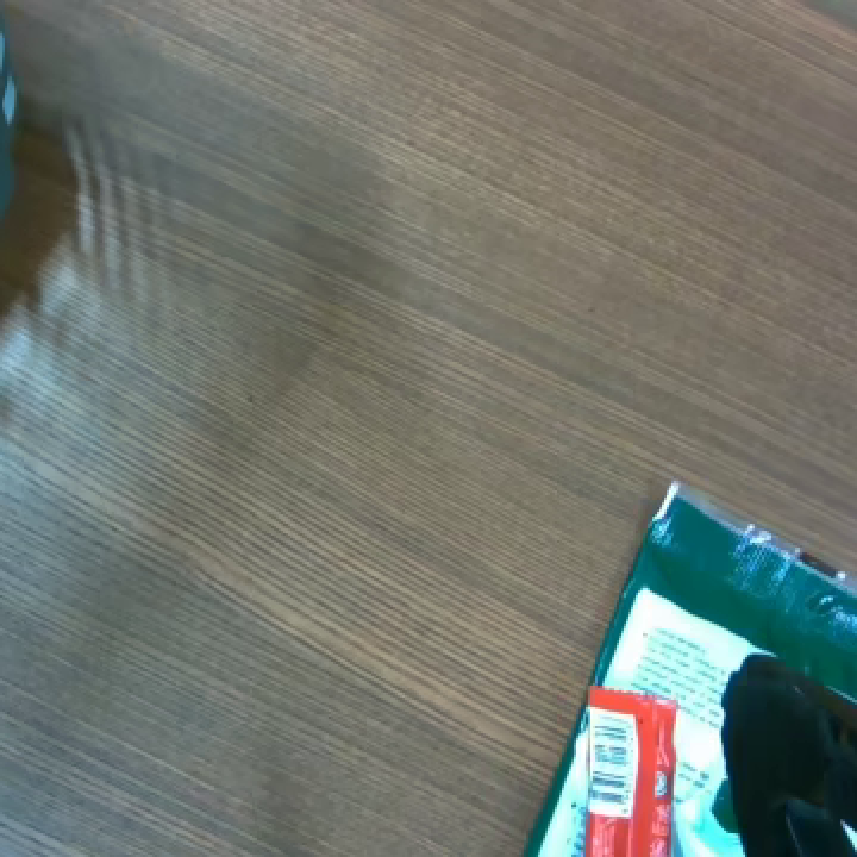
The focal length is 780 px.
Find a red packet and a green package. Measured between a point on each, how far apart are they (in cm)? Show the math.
Red packet: pixel (632, 760), depth ≈ 27.3 cm
Green package: pixel (727, 596), depth ≈ 29.3 cm
Offset across the image ≈ 7.0 cm
Depth offset = 29.3 − 27.3 = 2.0 cm
Straight-line distance = √(offset across the image² + depth offset²) = √(7.0² + 2.0²) = 7.3 cm
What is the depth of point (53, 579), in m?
0.273
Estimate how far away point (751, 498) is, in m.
0.308
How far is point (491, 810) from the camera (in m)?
0.267
